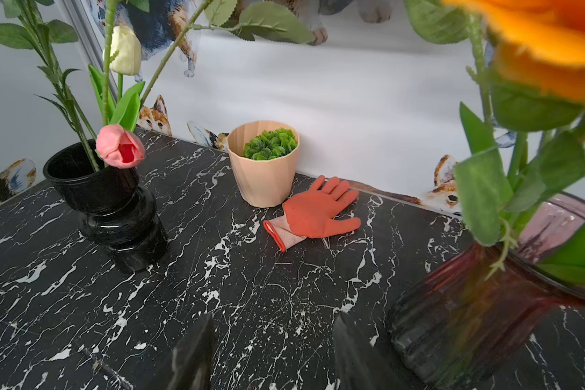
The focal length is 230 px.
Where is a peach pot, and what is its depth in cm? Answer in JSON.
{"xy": [264, 178], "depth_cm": 40.8}
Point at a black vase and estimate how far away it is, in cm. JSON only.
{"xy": [119, 222], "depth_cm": 32.6}
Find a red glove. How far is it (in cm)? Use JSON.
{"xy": [313, 208], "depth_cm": 44.0}
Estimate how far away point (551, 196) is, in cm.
12.3
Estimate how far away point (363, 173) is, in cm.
52.4
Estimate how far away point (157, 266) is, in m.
0.388
